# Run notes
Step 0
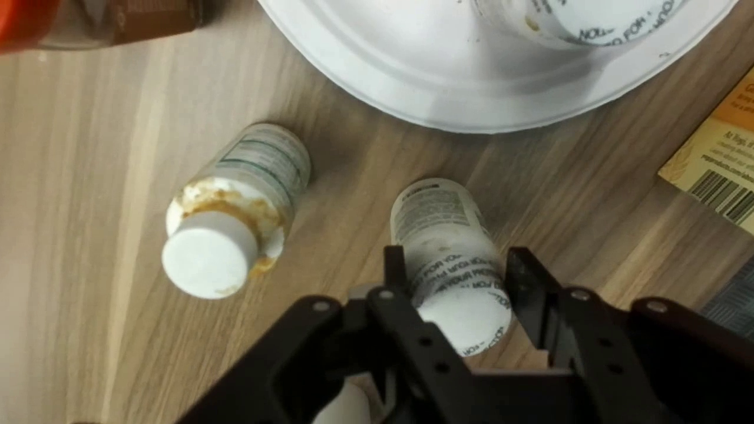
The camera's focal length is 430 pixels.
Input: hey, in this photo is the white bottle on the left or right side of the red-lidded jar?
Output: right
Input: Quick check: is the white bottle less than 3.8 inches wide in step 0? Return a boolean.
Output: true
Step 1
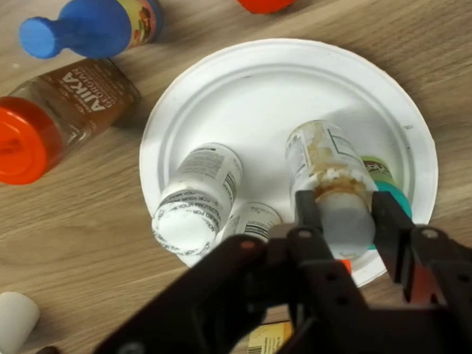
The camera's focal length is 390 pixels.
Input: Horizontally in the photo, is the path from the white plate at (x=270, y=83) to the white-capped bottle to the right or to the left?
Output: left
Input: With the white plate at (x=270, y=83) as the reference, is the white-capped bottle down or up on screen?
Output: down
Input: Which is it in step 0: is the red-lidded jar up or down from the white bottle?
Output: up
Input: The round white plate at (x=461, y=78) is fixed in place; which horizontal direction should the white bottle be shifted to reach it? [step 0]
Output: right
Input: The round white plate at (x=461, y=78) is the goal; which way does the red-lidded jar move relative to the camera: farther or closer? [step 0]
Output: farther
